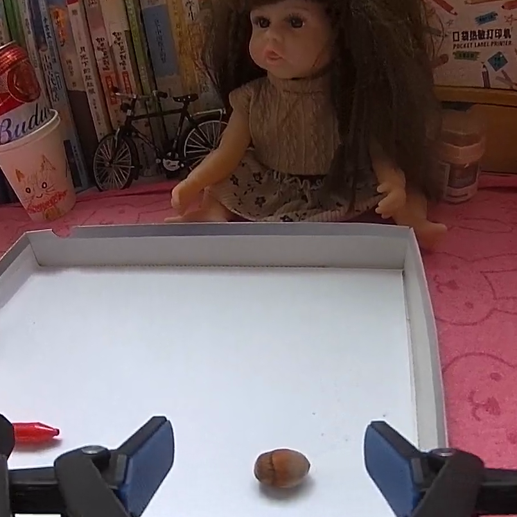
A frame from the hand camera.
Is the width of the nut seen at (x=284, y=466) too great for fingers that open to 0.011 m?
Yep.
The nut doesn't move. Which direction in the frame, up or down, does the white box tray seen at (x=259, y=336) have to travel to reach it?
down
